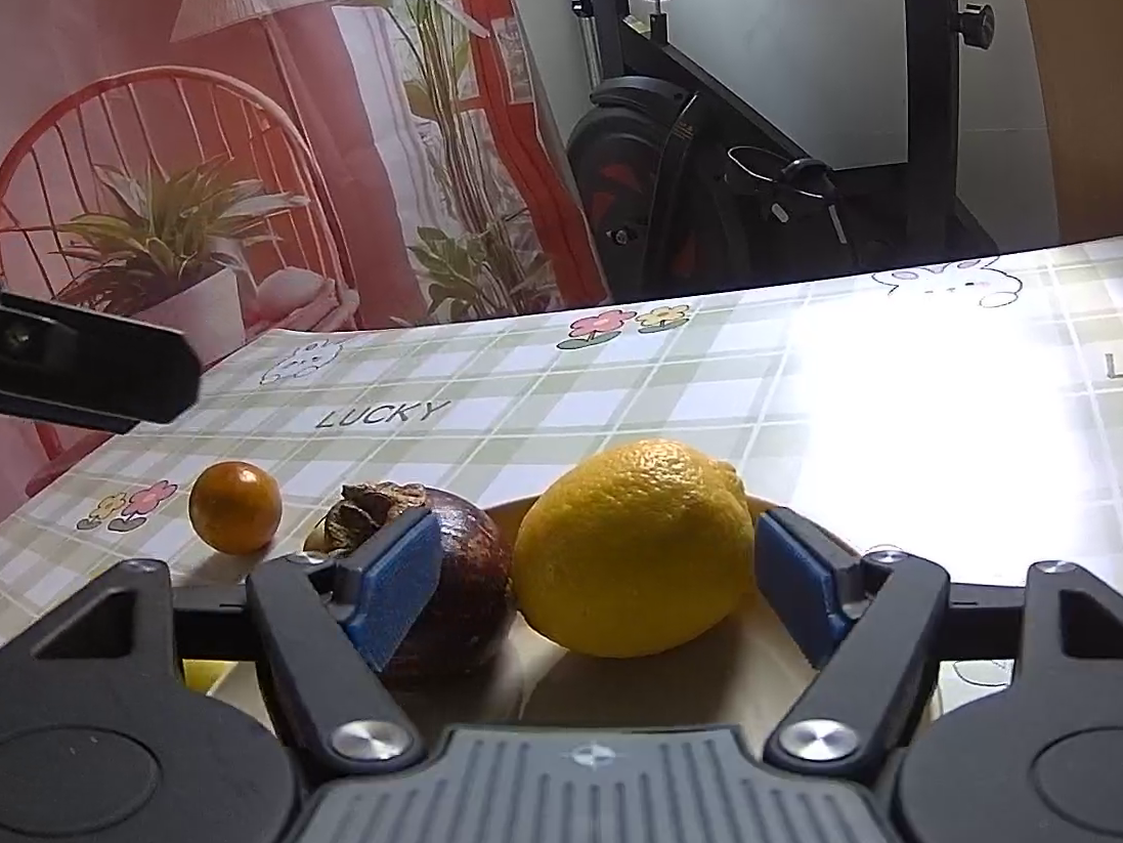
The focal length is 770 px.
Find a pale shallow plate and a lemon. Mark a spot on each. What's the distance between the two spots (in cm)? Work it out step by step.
Pale shallow plate: at (651, 692), depth ≈ 17.9 cm
Lemon: at (636, 549), depth ≈ 17.4 cm
Offset in the image plane ≈ 4.1 cm
Depth offset = 17.9 - 17.4 = 0.5 cm
Straight-line distance = √(offset in the image plane² + depth offset²) = √(4.1² + 0.5²) = 4.1 cm
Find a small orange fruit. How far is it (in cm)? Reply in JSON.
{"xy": [236, 508], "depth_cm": 30.2}
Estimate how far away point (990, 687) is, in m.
0.142
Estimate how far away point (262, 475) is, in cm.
31.9
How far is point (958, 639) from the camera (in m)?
0.083
